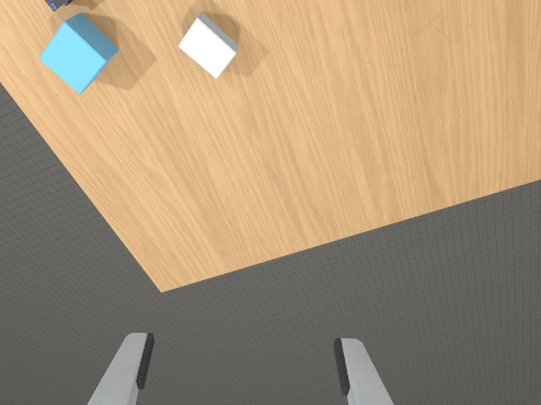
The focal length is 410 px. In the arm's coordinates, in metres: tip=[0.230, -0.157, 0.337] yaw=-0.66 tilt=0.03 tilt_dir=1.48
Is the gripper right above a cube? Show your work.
Cube: at (78, 53)
Going straight down, the gripper lands at: (255, 66)
Offset right in the picture ~ -0.152 m
Offset up in the picture ~ 0.019 m
Picture right, in the arm's axes = (cos(yaw), sin(yaw)) = (cos(-0.66), sin(-0.66)) = (0.790, -0.613)
Picture up, in the arm's axes = (-sin(yaw), cos(yaw)) = (0.613, 0.790)
Move = offset right * picture right + offset up * picture up = -0.152 * (0.790, -0.613) + 0.019 * (0.613, 0.790) = (-0.108, 0.108) m
Goal = tip + move = (0.230, -0.157) + (-0.108, 0.108) = (0.122, -0.049) m
Distance to move = sqrt((-0.108)**2 + 0.108**2) = 0.153 m
Lined up (within 0.02 m)? 0.153 >= 0.02, so no
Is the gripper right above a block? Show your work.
Block: at (208, 45)
Going straight down, the gripper lands at: (255, 66)
Offset right in the picture ~ -0.040 m
Offset up in the picture ~ 0.024 m
Picture right, in the arm's axes = (cos(yaw), sin(yaw)) = (cos(-0.66), sin(-0.66)) = (0.790, -0.613)
Picture up, in the arm's axes = (-sin(yaw), cos(yaw)) = (0.613, 0.790)
Move = offset right * picture right + offset up * picture up = -0.040 * (0.790, -0.613) + 0.024 * (0.613, 0.790) = (-0.017, 0.043) m
Goal = tip + move = (0.230, -0.157) + (-0.017, 0.043) = (0.213, -0.114) m
Distance to move = sqrt((-0.017)**2 + 0.043**2) = 0.046 m
Lined up (within 0.02 m)? 0.046 >= 0.02, so no
